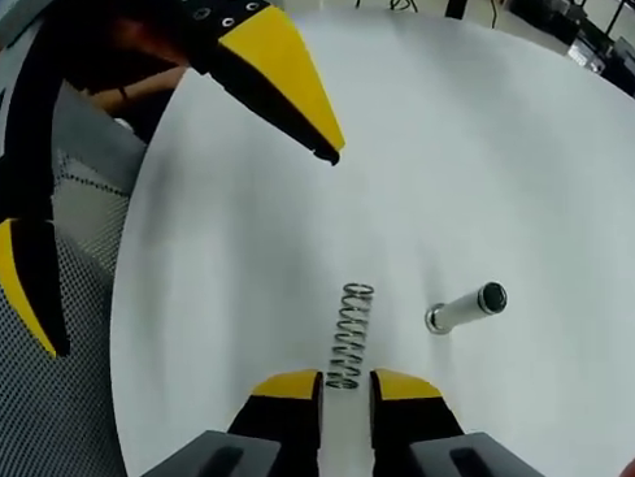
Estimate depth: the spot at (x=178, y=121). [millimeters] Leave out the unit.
208
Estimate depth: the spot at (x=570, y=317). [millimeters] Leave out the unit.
119
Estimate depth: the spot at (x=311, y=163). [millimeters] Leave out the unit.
175
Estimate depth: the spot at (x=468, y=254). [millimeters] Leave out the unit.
143
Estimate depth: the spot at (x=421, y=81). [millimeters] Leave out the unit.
214
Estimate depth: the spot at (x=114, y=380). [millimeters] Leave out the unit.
122
